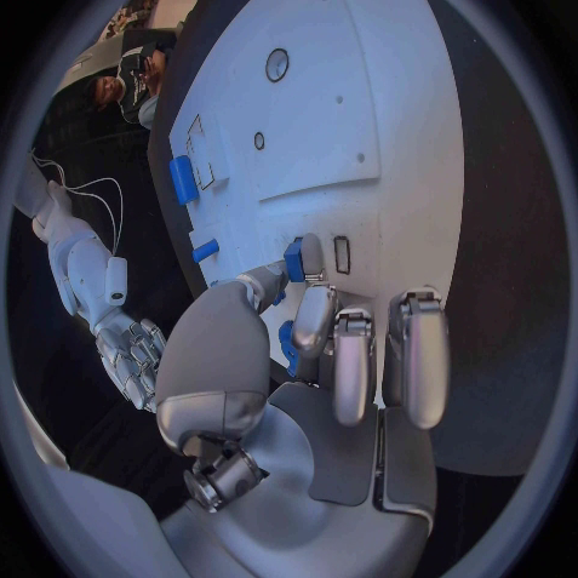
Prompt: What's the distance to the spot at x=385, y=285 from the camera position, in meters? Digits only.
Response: 0.113

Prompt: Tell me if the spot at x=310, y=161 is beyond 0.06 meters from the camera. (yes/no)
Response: yes

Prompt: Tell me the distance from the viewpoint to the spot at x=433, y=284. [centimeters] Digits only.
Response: 8.9

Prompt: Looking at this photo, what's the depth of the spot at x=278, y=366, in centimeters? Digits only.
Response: 28.0

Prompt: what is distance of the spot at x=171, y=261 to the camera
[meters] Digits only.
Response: 0.793

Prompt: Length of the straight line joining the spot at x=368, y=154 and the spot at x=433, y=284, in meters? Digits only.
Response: 0.082

